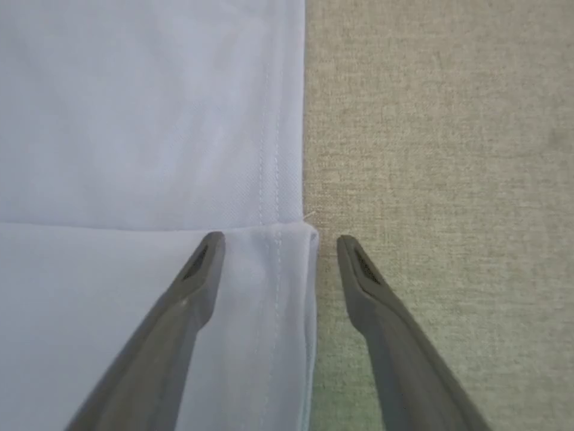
Behind the point at (382, 296), at a greater camera distance, sits the point at (397, 235), by 3.1 centimetres.
Behind the point at (431, 176), at a greater camera distance, sits the point at (104, 81), by 2.3 centimetres.
The distance from the camera to the point at (121, 170) comes out to 12.7 centimetres.
From where the picture was taken, the point at (256, 348) is about 10.7 centimetres away.
The distance from the camera to the point at (266, 385) comes out to 10.5 centimetres.
A string stretched from the point at (397, 235) to the point at (104, 81) would measure 15.5 centimetres.
The distance separating the point at (266, 385) and the point at (431, 176) is roughly 10.0 centimetres.
